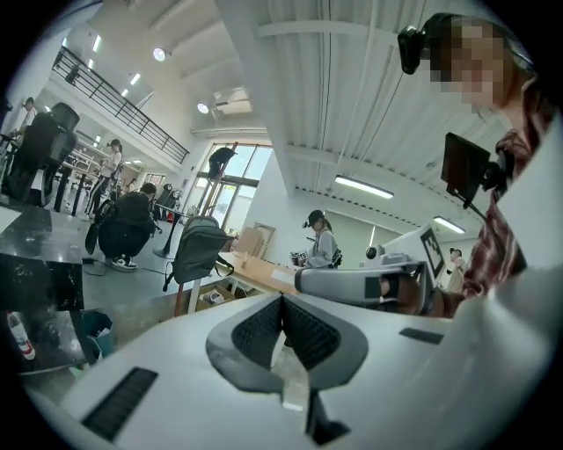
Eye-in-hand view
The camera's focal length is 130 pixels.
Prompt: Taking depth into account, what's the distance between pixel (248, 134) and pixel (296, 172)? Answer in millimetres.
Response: 3586 millimetres

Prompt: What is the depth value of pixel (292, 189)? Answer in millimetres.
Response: It's about 3918 millimetres away.

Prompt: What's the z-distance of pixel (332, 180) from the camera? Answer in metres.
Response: About 2.965 metres.

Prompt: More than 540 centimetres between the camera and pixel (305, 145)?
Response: Nope.

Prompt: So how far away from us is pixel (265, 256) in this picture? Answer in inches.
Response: It's about 155.3 inches away.

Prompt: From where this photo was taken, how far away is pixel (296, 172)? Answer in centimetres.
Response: Roughly 324.1 centimetres.

